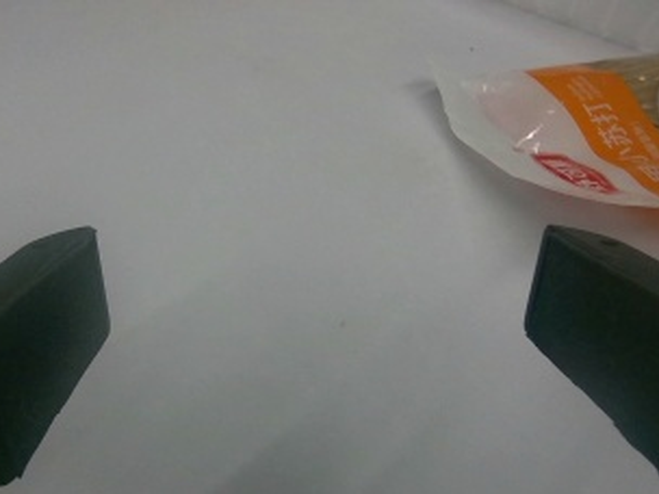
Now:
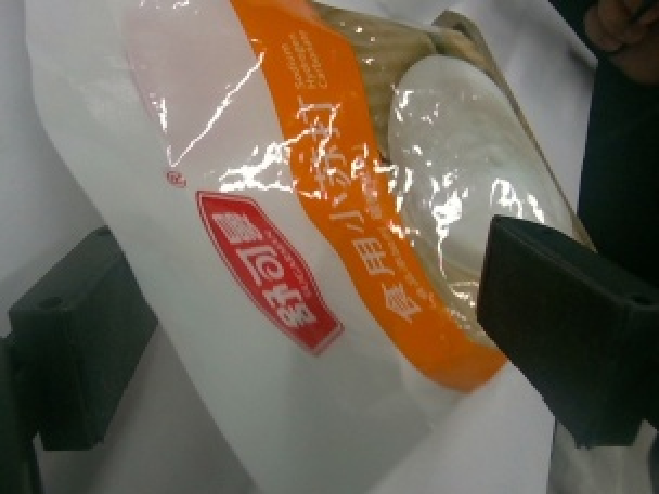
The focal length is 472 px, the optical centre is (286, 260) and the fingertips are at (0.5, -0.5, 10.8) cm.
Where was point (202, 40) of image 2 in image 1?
[520, 96]
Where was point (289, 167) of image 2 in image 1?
[584, 138]
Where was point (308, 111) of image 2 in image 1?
[592, 110]
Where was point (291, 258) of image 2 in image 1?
[592, 172]
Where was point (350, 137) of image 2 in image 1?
[626, 118]
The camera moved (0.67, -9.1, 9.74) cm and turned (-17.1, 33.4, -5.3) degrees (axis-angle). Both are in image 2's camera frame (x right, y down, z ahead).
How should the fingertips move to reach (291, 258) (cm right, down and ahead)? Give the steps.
Same point in image 1: (592, 172)
Lens distortion: small
With the camera's turn undone = (592, 172) rotated by (17.1, -33.4, 5.3) degrees = (304, 55)
Disparity in y = 55 - 258 = -203 px
Pixels from centre = 55 - 260 = -205 px
Depth = (focal length × move down - pixels from centre × move ahead) / disparity = (472 × (-9.1) - (-205) × 9.74) / (-203) = (-4295.2 - (-1996.7)) / (-203) = -2298.5 / (-203) = 11.3 cm
Right of the camera = (x - centre x) × depth / focal length = (291 - 286) × 11.3 / 472 = 0.1 cm
Down from the camera = (y - centre y) × depth / focal length = (258 - 260) × 11.3 / 472 = 0.0 cm
Offset = (right, down, depth) - fingertips = (0.1, 0.0, 11.3) - (0.5, -0.5, 10.8) = (-0.4, 0.5, 0.5) cm
If I closed now, would that point be between the fingertips? yes
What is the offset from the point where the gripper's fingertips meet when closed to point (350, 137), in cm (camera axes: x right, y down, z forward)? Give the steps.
Same point in image 1: (626, 118)
Lens distortion: small
With the camera's turn undone = (626, 118) rotated by (17.1, -33.4, 5.3) degrees = (338, 11)
Disparity in y = 11 - 137 = -126 px
Pixels from centre = 11 - 260 = -249 px
Depth = (focal length × move down - pixels from centre × move ahead) / disparity = (472 × (-9.1) - (-249) × 9.74) / (-126) = (-4295.2 - (-2425.26)) / (-126) = -1869.94 / (-126) = 14.8 cm
Right of the camera = (x - centre x) × depth / focal length = (350 - 286) × 14.8 / 472 = 2.0 cm
Down from the camera = (y - centre y) × depth / focal length = (137 - 260) × 14.8 / 472 = -3.9 cm
Offset = (right, down, depth) - fingertips = (2.0, -3.9, 14.8) - (0.5, -0.5, 10.8) = (1.5, -3.4, 4.0) cm
If I closed now, would that point be between the fingertips? no
